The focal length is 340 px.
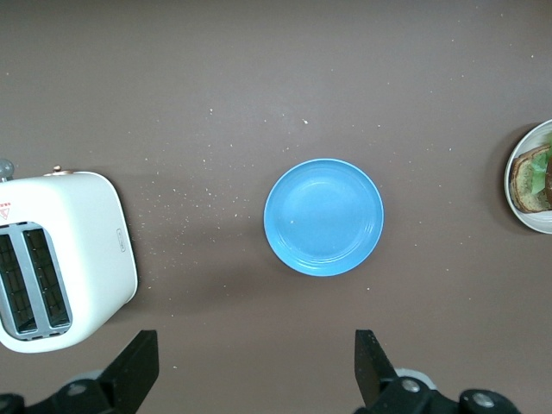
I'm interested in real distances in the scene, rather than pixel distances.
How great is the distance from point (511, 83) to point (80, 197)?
689mm

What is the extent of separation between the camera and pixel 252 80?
53.6 cm

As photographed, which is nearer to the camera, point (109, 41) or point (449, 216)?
point (109, 41)

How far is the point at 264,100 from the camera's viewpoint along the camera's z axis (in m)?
0.541

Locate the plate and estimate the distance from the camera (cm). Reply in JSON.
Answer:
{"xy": [536, 227], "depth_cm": 56.8}

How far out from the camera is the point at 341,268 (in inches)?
22.37

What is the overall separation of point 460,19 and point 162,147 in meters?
0.525

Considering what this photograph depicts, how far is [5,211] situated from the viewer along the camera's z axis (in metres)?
0.391

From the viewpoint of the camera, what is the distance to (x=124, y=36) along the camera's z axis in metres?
0.518

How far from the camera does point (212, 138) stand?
54.7 centimetres

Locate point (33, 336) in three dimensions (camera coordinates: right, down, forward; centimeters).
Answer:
(-31.1, 16.0, 41.9)

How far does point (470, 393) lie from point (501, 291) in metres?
0.624

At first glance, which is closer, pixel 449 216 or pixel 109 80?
pixel 109 80

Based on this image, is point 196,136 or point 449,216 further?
point 449,216

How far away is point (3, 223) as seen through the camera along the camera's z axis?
1.293 feet

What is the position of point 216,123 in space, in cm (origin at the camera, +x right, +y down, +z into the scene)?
(-10.3, -14.2, 54.4)

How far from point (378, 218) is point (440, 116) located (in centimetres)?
20.0

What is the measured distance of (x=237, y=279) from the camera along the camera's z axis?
1.923 ft
